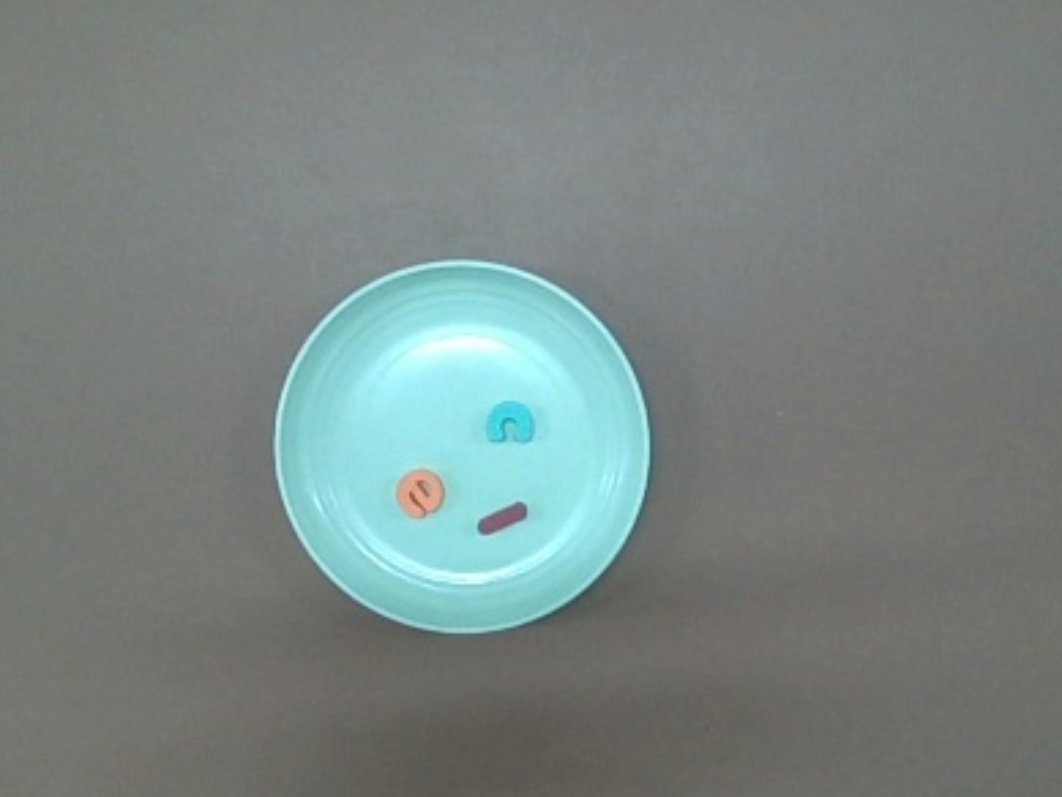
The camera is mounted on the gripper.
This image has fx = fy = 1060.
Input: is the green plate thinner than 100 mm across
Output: No
